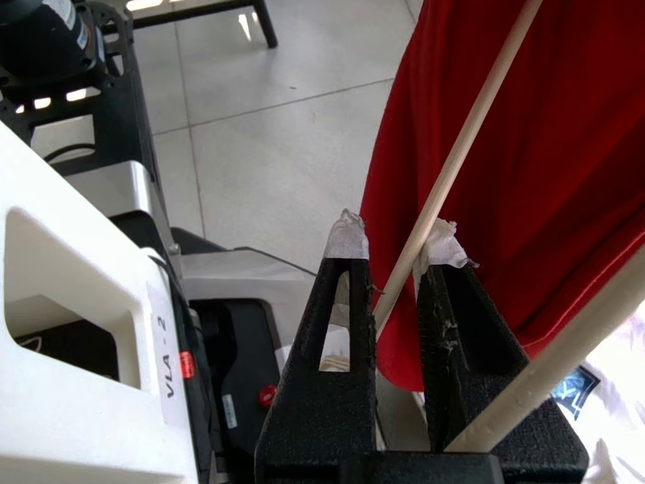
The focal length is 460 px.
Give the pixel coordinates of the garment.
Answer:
(578, 133)

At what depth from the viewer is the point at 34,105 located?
0.47 m

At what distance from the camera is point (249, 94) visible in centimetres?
114.4

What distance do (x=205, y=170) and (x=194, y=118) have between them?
0.521ft

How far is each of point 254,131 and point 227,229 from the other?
0.26m

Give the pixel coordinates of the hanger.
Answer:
(464,147)

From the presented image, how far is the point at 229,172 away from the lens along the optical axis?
1049mm

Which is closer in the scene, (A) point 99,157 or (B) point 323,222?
(A) point 99,157

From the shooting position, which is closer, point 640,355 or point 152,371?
point 152,371

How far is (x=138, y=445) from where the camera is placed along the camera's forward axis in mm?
257

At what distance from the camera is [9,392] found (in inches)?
6.60

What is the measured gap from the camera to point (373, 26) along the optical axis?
3.945 ft

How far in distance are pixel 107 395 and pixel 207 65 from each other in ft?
3.67

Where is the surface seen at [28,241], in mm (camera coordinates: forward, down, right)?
(227, 0, -139)

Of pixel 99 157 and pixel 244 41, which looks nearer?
pixel 99 157

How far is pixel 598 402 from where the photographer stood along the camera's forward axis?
420mm

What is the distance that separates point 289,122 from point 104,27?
621 millimetres

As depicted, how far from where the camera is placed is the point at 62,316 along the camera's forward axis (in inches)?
14.43

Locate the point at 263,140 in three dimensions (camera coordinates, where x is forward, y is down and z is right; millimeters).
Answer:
(1078, -237, -133)
